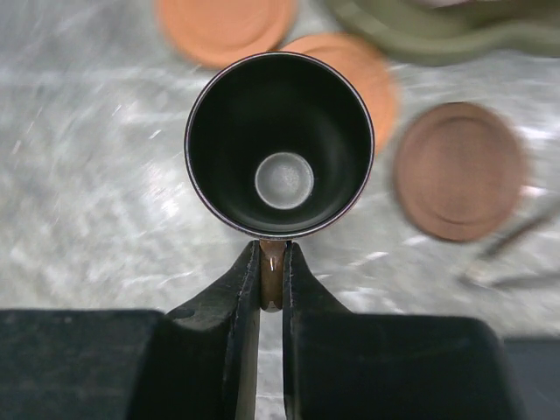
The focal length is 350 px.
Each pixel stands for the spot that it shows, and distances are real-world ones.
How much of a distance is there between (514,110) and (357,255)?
0.464 feet

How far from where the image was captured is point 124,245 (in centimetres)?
22.1

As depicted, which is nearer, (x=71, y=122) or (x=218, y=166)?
(x=218, y=166)

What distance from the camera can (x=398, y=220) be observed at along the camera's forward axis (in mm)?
224

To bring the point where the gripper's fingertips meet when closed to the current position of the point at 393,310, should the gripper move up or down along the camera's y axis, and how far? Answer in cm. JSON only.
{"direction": "down", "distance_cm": 4.8}

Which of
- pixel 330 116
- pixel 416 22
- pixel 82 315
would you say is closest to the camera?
pixel 82 315

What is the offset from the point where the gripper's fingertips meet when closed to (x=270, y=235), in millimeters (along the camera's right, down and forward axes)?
(0, -9, -32)

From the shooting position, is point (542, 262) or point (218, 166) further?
point (542, 262)

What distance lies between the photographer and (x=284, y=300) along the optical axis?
0.089m

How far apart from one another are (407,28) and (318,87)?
12.7 cm

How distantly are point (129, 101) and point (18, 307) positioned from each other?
5.93 inches

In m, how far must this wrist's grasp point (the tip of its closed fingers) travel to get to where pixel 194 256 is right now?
0.091

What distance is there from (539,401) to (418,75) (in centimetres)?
22.7

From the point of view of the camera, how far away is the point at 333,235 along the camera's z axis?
22.3 cm

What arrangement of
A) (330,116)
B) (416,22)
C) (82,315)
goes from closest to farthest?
(82,315)
(330,116)
(416,22)

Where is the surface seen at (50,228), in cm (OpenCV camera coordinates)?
(-15.2, 1.3, 22.0)

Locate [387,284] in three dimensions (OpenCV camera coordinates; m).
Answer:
(0.065, 0.050, 0.223)

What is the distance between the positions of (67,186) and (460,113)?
258 mm

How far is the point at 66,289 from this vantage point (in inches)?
8.65

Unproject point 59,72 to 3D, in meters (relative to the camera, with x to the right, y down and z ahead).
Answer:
(-0.147, -0.088, 0.221)

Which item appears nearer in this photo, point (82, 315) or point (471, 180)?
point (82, 315)

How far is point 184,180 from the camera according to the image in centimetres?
22.2

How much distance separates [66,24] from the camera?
0.727 ft

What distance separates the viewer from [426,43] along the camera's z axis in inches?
8.41

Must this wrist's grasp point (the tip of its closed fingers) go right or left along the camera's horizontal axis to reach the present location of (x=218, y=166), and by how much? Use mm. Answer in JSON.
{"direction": "left", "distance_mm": 22}

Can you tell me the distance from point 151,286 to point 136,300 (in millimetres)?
14

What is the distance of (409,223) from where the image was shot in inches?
8.81
